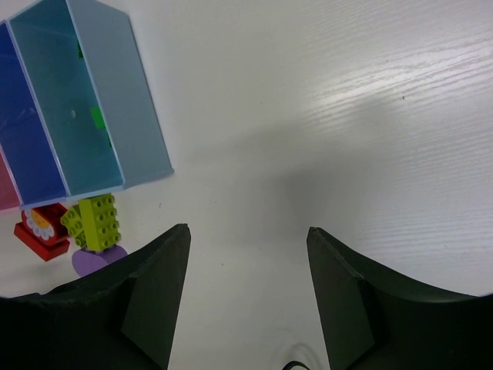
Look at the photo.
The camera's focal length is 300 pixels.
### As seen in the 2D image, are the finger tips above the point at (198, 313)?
Yes.

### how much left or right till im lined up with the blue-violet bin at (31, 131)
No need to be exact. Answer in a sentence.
Relative to the jaws, the side-to-side position of the blue-violet bin at (31, 131) is 10 inches left.

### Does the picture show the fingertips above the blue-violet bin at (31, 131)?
No.

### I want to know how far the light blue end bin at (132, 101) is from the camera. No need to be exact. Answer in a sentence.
Measured from the camera, the light blue end bin at (132, 101) is 11 inches away.

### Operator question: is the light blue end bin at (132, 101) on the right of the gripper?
no

